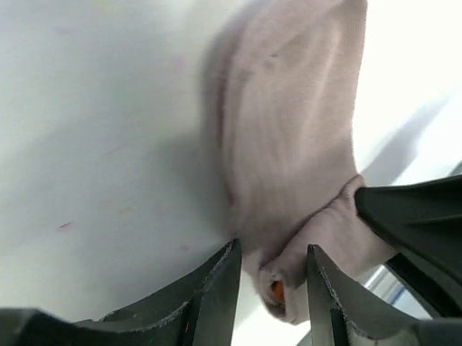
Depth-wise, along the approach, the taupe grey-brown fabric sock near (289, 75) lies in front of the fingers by 4.1 centimeters.
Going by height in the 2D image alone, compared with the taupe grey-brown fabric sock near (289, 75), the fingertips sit lower.
